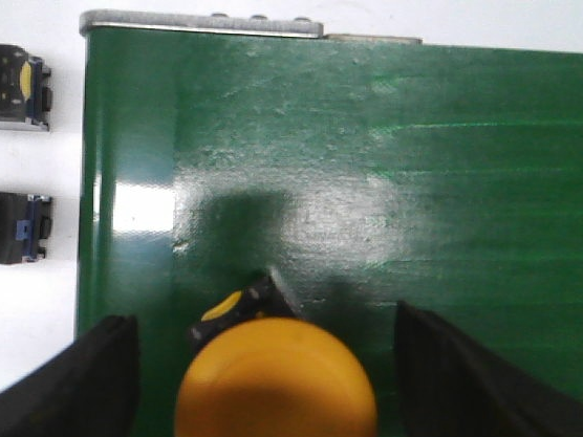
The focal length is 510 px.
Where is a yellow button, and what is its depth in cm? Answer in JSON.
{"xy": [277, 403], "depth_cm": 11.0}
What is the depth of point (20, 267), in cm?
23.7
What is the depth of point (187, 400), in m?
0.11
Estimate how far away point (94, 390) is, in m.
0.09
